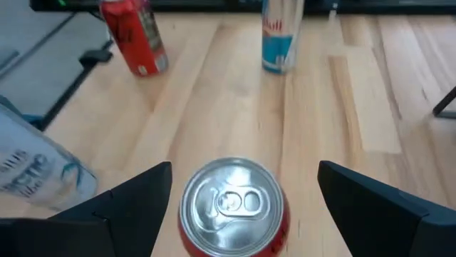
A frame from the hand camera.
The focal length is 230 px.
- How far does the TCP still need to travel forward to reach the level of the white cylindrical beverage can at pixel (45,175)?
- 8.0cm
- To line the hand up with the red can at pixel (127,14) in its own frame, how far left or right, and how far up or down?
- Left: 13.8cm and up: 9.1cm
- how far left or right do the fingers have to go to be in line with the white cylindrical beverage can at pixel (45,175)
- Left: 17.2cm
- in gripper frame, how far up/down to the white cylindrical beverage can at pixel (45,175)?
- Down: 5.4cm
